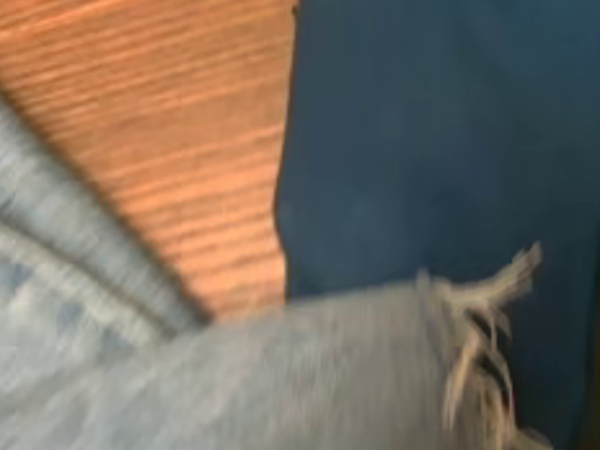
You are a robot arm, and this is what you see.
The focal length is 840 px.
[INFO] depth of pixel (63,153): 8.9in
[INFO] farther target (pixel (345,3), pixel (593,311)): pixel (345,3)
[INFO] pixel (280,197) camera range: 7.9in
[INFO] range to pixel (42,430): 8.0in
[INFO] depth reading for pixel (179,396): 7.6in
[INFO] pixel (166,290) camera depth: 8.4in
